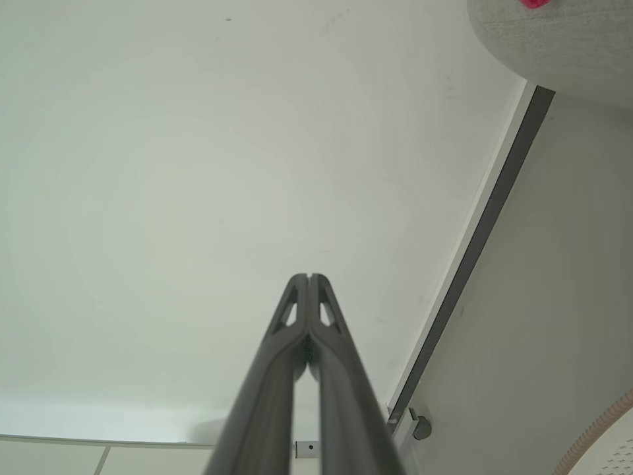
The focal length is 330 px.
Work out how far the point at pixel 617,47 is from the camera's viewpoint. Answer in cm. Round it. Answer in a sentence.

The camera sees the point at pixel 617,47 at a depth of 20 cm.

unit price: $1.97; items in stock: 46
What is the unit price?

$1.97

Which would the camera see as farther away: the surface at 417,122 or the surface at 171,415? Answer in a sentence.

Checking the surface at 417,122 against the surface at 171,415, the farther from the camera turns out to be the surface at 171,415.

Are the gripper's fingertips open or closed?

Closed, or nearly so

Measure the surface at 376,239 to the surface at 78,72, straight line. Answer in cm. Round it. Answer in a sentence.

From the surface at 376,239 to the surface at 78,72 it is 62 cm.

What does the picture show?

A grey gripper in front of a large, mostly bare pale surface, with a few objects partly in view along the right side.

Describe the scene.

A grey two-fingered gripper points up from the bottom of the view over a plain, pale white-green surface. A white and dark grey edge runs diagonally down the right side, with a plain grey area beyond it. A rounded grey object with a bit of pinkish red is at the top right, and part of a pale dotted object with a ribbed rim is at the bottom right.

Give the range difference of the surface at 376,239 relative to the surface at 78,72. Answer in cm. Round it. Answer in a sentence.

The range offset of the surface at 376,239 beyond the surface at 78,72 is 20 cm.

